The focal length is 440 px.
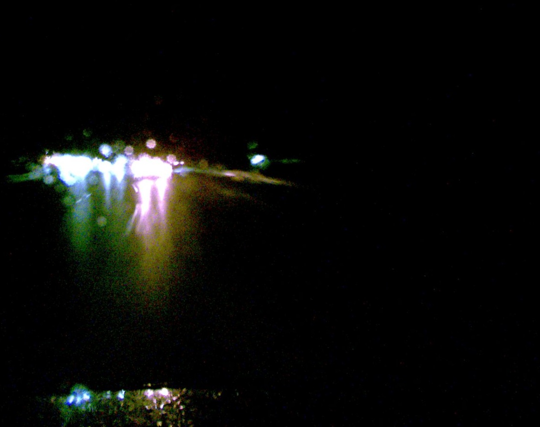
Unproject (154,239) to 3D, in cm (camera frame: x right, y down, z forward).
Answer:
(-234, 56, 891)

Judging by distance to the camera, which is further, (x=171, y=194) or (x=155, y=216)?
(x=171, y=194)

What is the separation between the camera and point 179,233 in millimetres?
9468

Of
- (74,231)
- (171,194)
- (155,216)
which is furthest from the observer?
(171,194)

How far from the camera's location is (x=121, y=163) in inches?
2058

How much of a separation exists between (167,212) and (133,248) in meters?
4.90

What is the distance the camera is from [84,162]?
64055 millimetres

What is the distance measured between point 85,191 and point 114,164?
104ft

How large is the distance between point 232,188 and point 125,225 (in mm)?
9782

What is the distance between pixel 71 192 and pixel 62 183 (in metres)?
8.33

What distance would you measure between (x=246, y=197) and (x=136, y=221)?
584 cm

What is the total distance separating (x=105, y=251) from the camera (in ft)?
25.6

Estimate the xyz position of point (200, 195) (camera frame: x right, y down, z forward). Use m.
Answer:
(-2.81, -0.73, 18.03)

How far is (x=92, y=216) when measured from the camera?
1243cm

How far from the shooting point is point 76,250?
7.93m

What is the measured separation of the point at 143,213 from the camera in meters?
12.7

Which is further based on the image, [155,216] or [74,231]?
[155,216]

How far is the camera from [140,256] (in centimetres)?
741

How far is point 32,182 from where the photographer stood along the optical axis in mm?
27276

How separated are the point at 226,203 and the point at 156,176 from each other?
64.9 feet

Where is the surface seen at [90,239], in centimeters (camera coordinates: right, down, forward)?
(-367, 59, 879)

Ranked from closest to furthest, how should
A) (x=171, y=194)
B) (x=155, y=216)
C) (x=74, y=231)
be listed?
(x=74, y=231)
(x=155, y=216)
(x=171, y=194)
